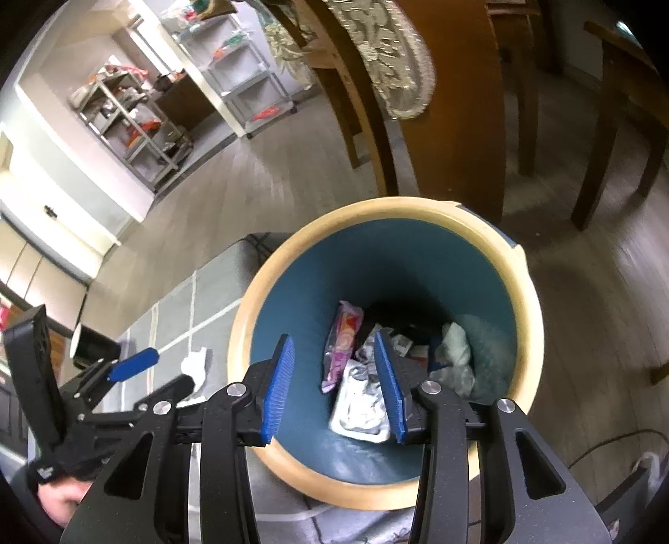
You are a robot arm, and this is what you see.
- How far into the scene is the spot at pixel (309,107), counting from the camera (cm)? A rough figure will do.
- Approximately 120 centimetres.
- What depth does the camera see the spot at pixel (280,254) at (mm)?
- 258 millimetres, roughly.
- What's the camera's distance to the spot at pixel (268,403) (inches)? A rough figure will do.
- Close to 3 inches.
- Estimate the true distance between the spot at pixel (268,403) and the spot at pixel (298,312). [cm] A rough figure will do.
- roughly 22 centimetres
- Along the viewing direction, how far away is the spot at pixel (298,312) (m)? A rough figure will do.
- I'd say 0.29 metres.
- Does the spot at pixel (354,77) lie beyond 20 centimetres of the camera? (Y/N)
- Y
